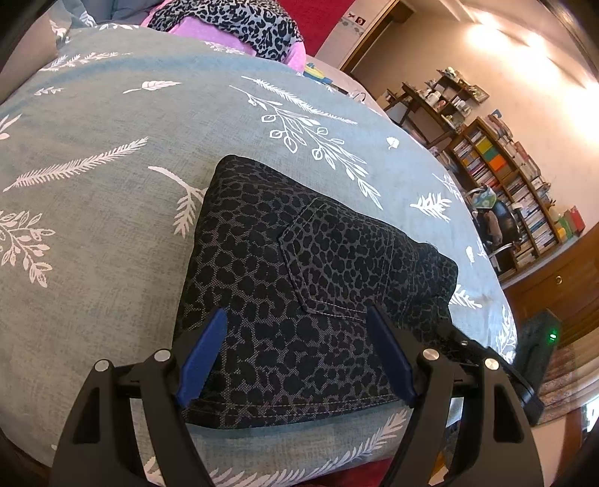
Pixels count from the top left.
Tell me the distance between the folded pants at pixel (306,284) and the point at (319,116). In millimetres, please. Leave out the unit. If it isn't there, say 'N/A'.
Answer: 448
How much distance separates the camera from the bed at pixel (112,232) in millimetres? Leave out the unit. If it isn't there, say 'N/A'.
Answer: 145
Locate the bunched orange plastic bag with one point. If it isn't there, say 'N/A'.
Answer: N/A
